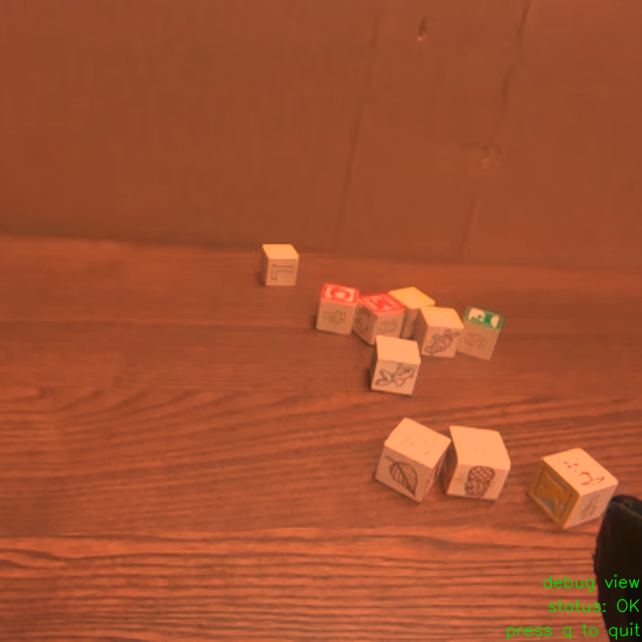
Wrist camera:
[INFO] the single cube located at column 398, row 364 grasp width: 0.03m
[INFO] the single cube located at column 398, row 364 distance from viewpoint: 0.41m
